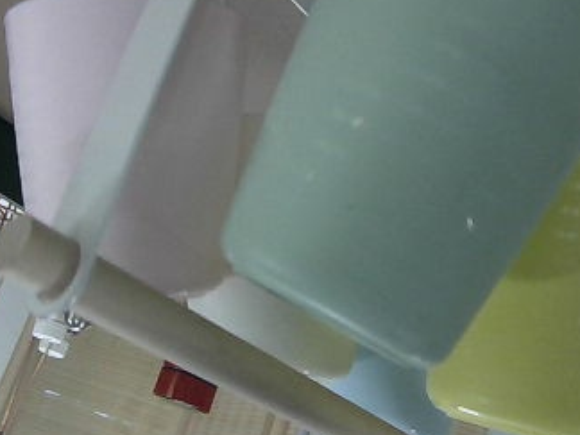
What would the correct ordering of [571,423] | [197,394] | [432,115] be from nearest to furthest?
[432,115] → [571,423] → [197,394]

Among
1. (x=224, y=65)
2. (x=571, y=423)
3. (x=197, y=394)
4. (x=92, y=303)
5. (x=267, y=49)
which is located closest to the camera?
(x=92, y=303)

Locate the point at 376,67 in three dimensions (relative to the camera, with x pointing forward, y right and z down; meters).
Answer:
(0.162, 0.017, -0.029)

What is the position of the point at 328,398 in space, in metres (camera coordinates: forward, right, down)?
(0.244, 0.011, 0.052)

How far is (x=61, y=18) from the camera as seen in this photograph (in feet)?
0.733

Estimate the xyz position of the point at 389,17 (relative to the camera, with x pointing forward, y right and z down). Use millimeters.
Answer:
(162, 20, -40)

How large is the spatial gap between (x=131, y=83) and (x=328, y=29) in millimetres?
52

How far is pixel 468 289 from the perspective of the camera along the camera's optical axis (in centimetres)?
16.7

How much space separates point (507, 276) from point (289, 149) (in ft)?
0.265

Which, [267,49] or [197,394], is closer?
[267,49]

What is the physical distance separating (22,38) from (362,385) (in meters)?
0.174

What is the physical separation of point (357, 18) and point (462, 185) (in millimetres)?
40

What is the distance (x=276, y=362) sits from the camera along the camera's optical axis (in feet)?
0.752

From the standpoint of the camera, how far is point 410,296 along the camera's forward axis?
0.532 ft

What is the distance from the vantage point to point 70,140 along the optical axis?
226 millimetres

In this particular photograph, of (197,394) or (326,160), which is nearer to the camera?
(326,160)

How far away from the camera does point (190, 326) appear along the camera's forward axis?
203 mm

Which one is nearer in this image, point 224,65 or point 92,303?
point 92,303

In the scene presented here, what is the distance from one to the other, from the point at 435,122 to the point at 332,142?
0.067 ft

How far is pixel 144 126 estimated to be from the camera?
0.621ft

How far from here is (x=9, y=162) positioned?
63.1 centimetres

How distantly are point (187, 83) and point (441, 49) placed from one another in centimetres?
9.1

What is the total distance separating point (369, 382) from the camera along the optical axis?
31.4 cm
